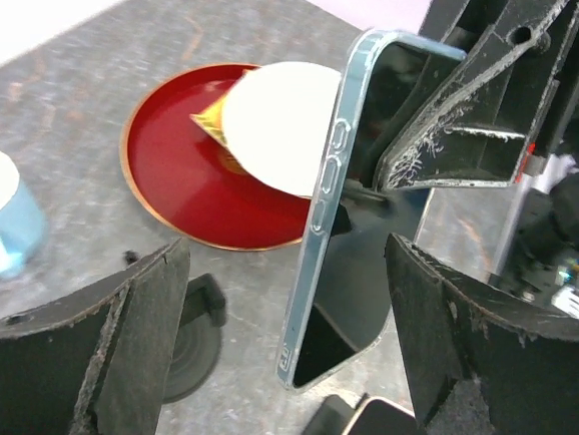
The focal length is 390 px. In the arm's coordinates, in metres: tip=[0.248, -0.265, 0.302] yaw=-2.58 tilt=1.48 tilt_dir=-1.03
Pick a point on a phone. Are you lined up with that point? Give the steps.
Phone: at (339, 309)
Spot straight below the gripper: (246, 377)
Gap right in the image ≈ 0.025 m
Gap up in the image ≈ -0.016 m, ignoring height (the point only appears above the landing spot because of the viewpoint)
Image right, in the arm's axes = (cos(yaw), sin(yaw)) = (cos(-2.58), sin(-2.58)) = (-0.846, -0.533)
Image up, in the arm's axes = (-sin(yaw), cos(yaw)) = (0.533, -0.846)
Move = gap right × image right + gap up × image up = 0.025 × (-0.846, -0.533) + (-0.016) × (0.533, -0.846) = (-0.030, 0.000) m
Goal = tip + move = (0.248, -0.265) + (-0.030, 0.000) = (0.218, -0.265) m
Length of the move = √((-0.030)² + 0.000²) = 0.030 m
Lined up (within 0.02 m)? 0.030 ≥ 0.02, so no
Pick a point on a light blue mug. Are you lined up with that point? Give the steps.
Light blue mug: at (4, 219)
Spot straight below the gripper: (246, 377)
Gap right in the image ≈ -0.218 m
Gap up in the image ≈ 0.103 m
Image right, in the arm's axes = (cos(yaw), sin(yaw)) = (cos(-2.58), sin(-2.58)) = (-0.846, -0.533)
Image up, in the arm's axes = (-sin(yaw), cos(yaw)) = (0.533, -0.846)
Move = gap right × image right + gap up × image up = -0.218 × (-0.846, -0.533) + 0.103 × (0.533, -0.846) = (0.239, 0.029) m
Goal = tip + move = (0.248, -0.265) + (0.239, 0.029) = (0.487, -0.236) m
Length of the move = √(0.239² + 0.029²) = 0.241 m
Lined up (within 0.02 m)? 0.241 ≥ 0.02, so no
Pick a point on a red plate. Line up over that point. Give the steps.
Red plate: at (182, 176)
Spot straight below the gripper: (246, 377)
Gap right in the image ≈ -0.093 m
Gap up in the image ≈ 0.228 m
Image right, in the arm's axes = (cos(yaw), sin(yaw)) = (cos(-2.58), sin(-2.58)) = (-0.846, -0.533)
Image up, in the arm's axes = (-sin(yaw), cos(yaw)) = (0.533, -0.846)
Move = gap right × image right + gap up × image up = -0.093 × (-0.846, -0.533) + 0.228 × (0.533, -0.846) = (0.200, -0.143) m
Goal = tip + move = (0.248, -0.265) + (0.200, -0.143) = (0.448, -0.408) m
Length of the move = √(0.200² + (-0.143)²) = 0.246 m
Lined up before moving (within 0.02 m)? 0.246 ≥ 0.02, so no
